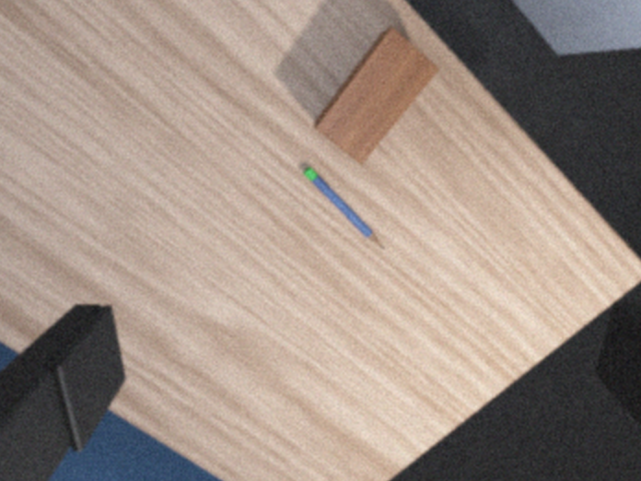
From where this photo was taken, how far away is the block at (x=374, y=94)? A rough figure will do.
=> Approximately 12 inches
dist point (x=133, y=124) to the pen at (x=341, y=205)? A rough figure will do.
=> Approximately 8 inches
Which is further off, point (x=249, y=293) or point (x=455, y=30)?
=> Point (x=455, y=30)
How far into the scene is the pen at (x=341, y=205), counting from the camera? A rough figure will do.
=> Approximately 15 inches
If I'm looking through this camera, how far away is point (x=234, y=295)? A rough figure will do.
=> Approximately 17 inches
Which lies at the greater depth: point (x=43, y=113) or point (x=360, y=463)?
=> Point (x=360, y=463)
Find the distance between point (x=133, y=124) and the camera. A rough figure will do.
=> Approximately 15 inches
